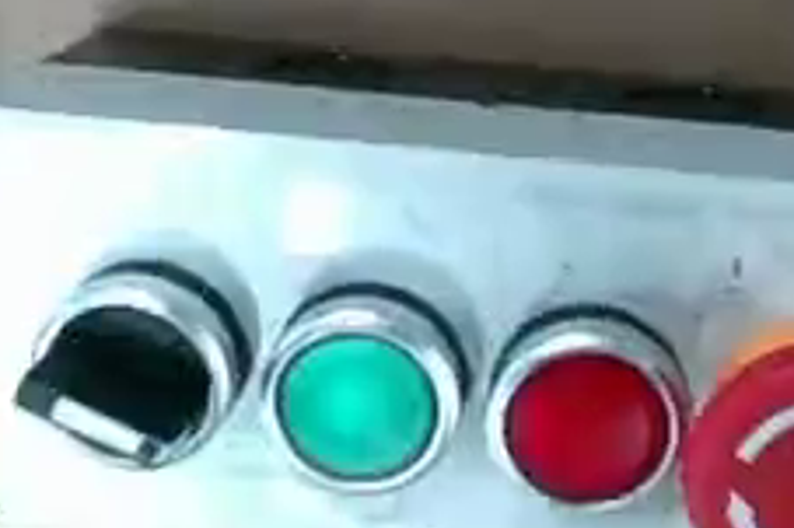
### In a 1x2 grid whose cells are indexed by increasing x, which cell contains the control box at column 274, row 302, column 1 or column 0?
column 0

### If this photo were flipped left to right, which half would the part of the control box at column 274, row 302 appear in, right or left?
right

